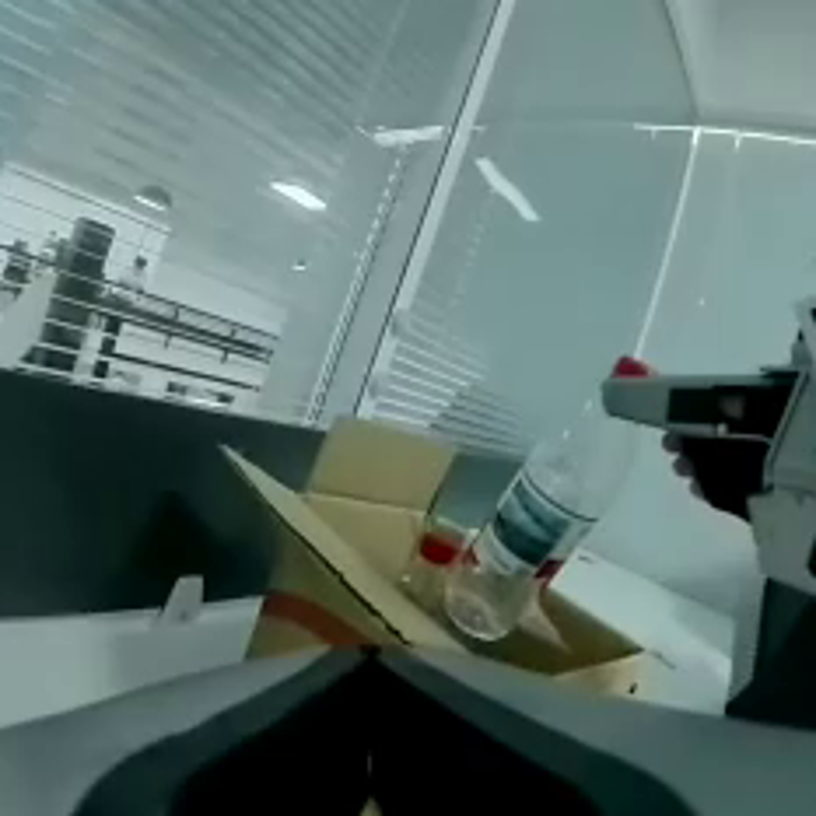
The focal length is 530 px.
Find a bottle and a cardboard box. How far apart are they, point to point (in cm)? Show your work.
Bottle: at (558, 492), depth ≈ 31.9 cm
Cardboard box: at (327, 548), depth ≈ 31.9 cm
Offset in the image plane ≈ 14.9 cm
Depth offset = 31.9 - 31.9 = 0.0 cm
Straight-line distance = sqrt(offset in the image plane^2 + depth offset^2) = sqrt(14.9^2 + 0.0^2) = 14.9 cm
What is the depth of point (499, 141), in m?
0.829
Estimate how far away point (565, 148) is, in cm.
100.1
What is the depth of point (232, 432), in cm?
57.0
